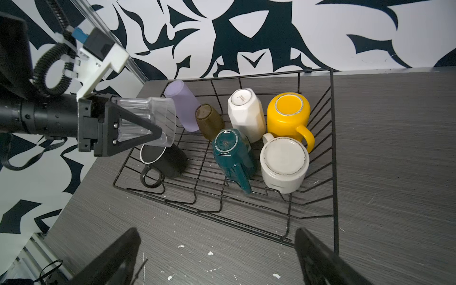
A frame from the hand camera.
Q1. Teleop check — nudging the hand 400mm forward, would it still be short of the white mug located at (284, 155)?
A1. no

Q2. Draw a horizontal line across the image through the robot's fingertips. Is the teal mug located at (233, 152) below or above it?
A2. above

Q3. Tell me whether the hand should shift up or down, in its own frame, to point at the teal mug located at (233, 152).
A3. down

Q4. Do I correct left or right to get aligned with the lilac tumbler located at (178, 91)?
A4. left

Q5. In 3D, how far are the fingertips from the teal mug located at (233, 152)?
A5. 203mm

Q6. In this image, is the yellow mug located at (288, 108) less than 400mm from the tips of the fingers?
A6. yes

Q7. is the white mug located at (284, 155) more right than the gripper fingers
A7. yes

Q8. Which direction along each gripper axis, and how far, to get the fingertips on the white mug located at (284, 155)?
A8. right 123mm; down 59mm; forward 184mm

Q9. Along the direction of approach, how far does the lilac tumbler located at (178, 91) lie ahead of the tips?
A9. 362mm

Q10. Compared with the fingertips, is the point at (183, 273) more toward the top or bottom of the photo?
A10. bottom

